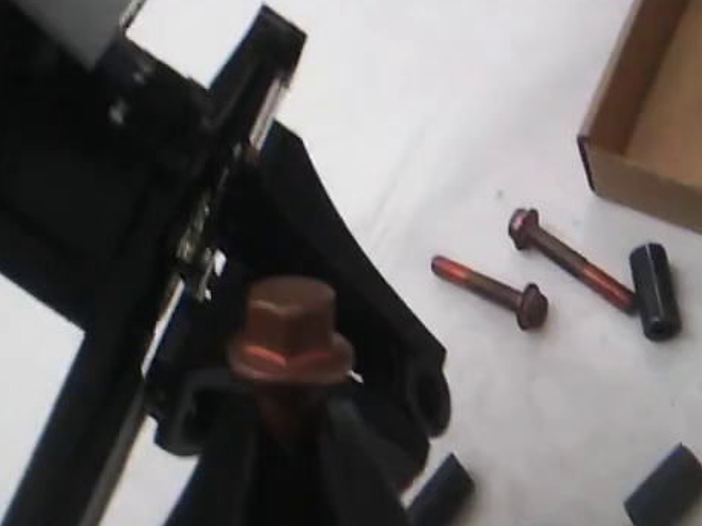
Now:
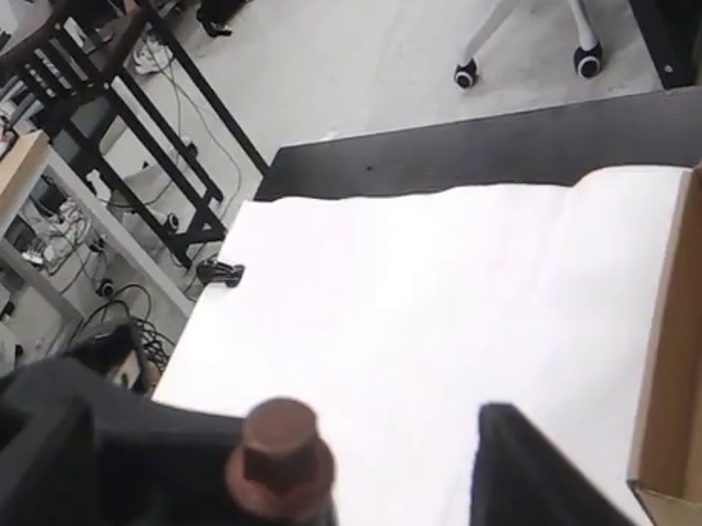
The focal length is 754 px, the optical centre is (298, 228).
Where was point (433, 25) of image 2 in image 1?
out of view
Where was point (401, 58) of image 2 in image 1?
out of view
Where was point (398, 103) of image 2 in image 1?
out of view
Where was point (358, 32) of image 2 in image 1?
out of view
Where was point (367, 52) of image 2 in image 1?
out of view
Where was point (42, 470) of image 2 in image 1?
on the gripper
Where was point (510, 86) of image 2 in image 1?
out of view
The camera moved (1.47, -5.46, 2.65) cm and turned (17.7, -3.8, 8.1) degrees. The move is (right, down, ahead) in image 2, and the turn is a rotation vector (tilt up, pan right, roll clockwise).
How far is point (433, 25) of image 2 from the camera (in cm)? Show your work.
Match in image 1: out of view, so can't triangulate
Estimated depth ~ 202.9 cm
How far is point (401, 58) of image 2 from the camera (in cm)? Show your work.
Match in image 1: out of view, so can't triangulate
Estimated depth ~ 203.4 cm
